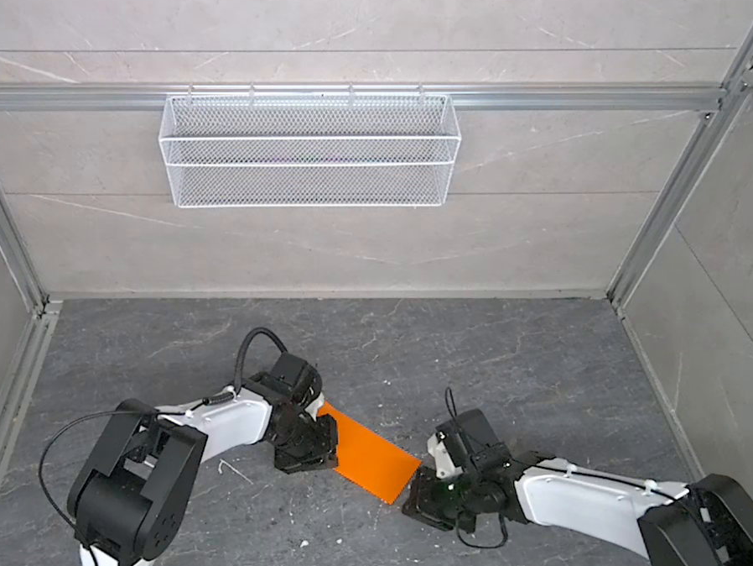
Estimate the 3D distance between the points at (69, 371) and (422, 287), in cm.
71.5
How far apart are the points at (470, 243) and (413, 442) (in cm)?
41.5
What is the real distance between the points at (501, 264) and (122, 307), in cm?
76.0
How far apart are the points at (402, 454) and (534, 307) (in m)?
0.453
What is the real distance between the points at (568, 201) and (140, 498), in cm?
93.5
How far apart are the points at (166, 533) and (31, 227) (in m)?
0.799
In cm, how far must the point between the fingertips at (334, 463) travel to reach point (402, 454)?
11.4
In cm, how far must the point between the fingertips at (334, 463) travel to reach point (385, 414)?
13.2
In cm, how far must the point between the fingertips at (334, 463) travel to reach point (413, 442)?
13.9
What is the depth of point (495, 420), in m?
1.051
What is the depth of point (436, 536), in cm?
92.0
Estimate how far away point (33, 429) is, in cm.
103.8
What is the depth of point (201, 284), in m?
1.260
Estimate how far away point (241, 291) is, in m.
1.272
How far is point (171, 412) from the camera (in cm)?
61.1
